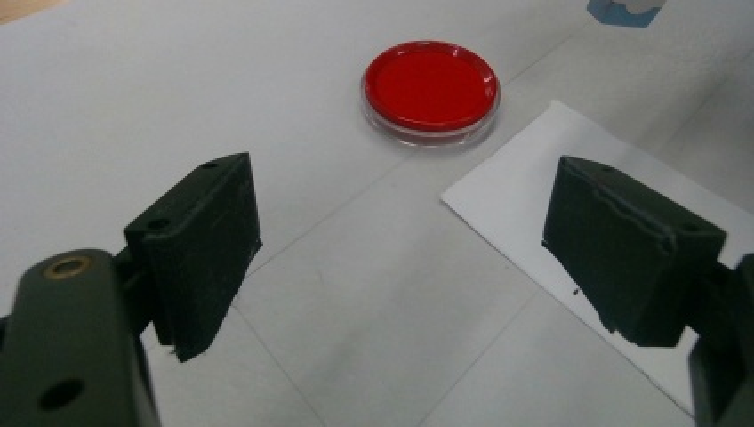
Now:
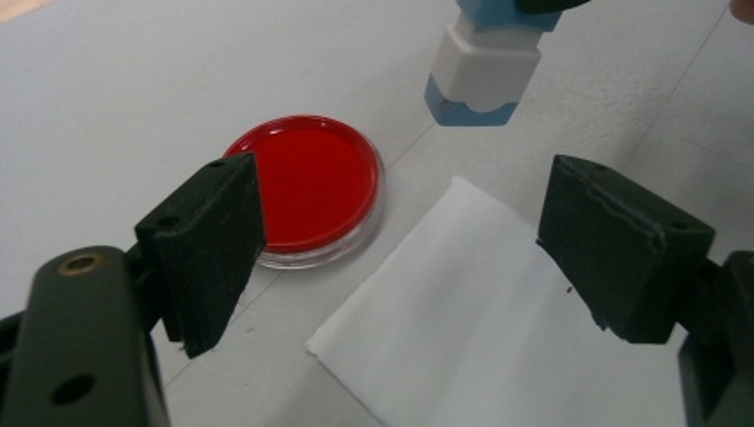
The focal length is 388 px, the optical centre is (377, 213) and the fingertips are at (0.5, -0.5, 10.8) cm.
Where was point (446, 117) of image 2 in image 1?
[605, 18]
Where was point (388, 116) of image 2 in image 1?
[507, 48]
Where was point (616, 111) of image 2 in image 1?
[694, 66]
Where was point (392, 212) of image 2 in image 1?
[502, 120]
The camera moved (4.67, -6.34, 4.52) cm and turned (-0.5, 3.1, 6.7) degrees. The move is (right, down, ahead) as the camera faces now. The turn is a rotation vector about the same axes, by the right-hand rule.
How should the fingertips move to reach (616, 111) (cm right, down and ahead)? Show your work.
Match in image 1: (694, 66)
Lens distortion: small
Corrected for the turn = (694, 66) rotated by (0.5, -3.1, -6.7) degrees = (643, 35)
Disparity in y = 35 - 111 = -76 px
Pixels from centre = 35 - 213 = -178 px
Depth = (focal length * move down - pixels from centre * move ahead) / disparity = (388 * (-6.34) - (-178) * 4.52) / (-76) = (-2459.92 - (-804.56)) / (-76) = -1655.36 / (-76) = 21.8 cm
Right of the camera: about 13.6 cm
Down from the camera: about -5.8 cm
Offset = (right, down, depth) - fingertips = (13.6, -5.8, 21.8) - (0.5, -0.5, 10.8) = (13.1, -5.3, 11.0) cm
Between the fingers? no
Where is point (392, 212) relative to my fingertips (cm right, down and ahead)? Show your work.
Match in image 1: (502, 120)
Lens distortion: small
Corrected for the turn = (502, 120) rotated by (0.5, -3.1, -6.7) degrees = (468, 105)
Disparity in y = 105 - 212 = -107 px
Pixels from centre = 105 - 213 = -108 px
Depth = (focal length * move down - pixels from centre * move ahead) / disparity = (388 * (-6.34) - (-108) * 4.52) / (-107) = (-2459.92 - (-488.16)) / (-107) = -1971.76 / (-107) = 18.4 cm
Right of the camera = (x - centre x) * depth / focal length = (392 - 377) * 18.4 / 388 = 0.7 cm
Down from the camera = (y - centre y) * depth / focal length = (212 - 213) * 18.4 / 388 = 0.0 cm
Offset = (right, down, depth) - fingertips = (0.7, 0.0, 18.4) - (0.5, -0.5, 10.8) = (0.2, 0.5, 7.6) cm
Between the fingers? no
